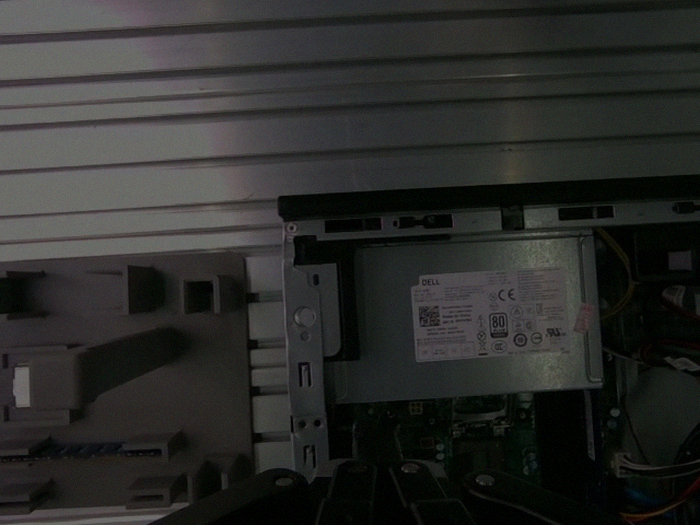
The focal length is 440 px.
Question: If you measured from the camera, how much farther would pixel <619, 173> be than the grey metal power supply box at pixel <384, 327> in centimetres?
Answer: 16.2 cm

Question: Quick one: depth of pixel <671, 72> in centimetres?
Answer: 37.8 cm

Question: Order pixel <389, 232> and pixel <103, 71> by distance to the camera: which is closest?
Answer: Pixel <389, 232>

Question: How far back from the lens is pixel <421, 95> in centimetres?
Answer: 37.8 cm

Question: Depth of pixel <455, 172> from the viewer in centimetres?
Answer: 37.6 cm

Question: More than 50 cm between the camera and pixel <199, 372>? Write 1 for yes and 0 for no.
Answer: 0

